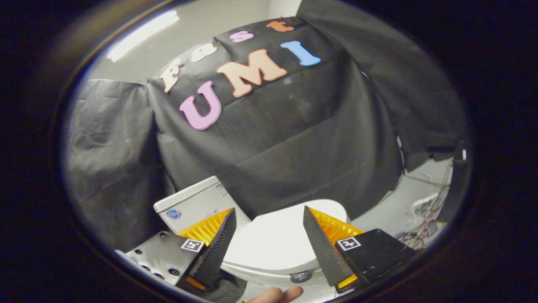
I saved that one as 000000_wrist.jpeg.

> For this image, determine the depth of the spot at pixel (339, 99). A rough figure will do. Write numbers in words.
Six hundred seventy-three millimetres
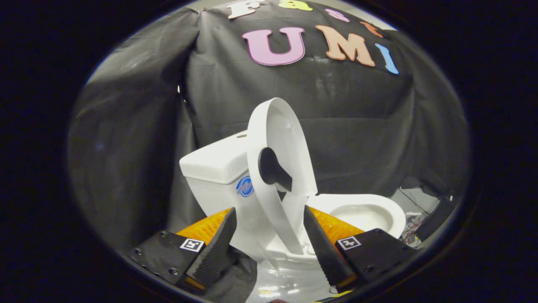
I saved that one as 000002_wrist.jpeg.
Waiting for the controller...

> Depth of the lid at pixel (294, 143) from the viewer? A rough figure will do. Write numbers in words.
Four hundred fifty-six millimetres
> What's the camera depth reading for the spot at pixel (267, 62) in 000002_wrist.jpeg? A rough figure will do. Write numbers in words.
Five hundred eight millimetres
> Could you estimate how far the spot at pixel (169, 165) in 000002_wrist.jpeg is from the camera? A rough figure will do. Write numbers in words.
Four hundred forty-two millimetres
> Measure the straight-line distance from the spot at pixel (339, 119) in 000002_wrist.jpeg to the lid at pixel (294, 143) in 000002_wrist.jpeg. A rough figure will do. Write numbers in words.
Three hundred fifty-two millimetres
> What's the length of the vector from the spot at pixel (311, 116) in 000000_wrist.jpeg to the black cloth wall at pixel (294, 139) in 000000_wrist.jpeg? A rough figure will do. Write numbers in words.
One hundred seventy-one millimetres
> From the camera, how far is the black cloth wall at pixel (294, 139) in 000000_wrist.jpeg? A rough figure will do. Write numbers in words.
Seven hundred twenty millimetres
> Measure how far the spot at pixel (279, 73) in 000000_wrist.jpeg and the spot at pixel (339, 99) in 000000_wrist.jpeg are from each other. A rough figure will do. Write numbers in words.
Three hundred eighty-seven millimetres
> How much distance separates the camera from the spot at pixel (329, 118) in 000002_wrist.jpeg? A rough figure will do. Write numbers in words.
Six hundred twelve millimetres
